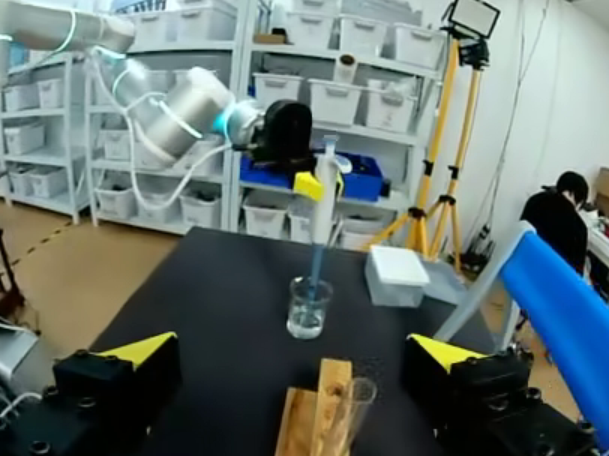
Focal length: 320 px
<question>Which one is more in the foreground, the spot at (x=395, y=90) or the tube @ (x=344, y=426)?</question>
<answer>I'd say the tube @ (x=344, y=426).</answer>
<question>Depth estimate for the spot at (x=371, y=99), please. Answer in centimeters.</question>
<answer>Close to 164.4 centimeters.</answer>
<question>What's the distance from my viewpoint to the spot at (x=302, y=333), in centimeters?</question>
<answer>Close to 47.9 centimeters.</answer>
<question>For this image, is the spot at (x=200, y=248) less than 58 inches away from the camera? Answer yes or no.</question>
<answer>yes</answer>
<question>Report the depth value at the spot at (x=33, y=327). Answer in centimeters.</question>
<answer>About 113.6 centimeters.</answer>
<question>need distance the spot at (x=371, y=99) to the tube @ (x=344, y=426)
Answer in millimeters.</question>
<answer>They're about 1724 millimeters apart.</answer>
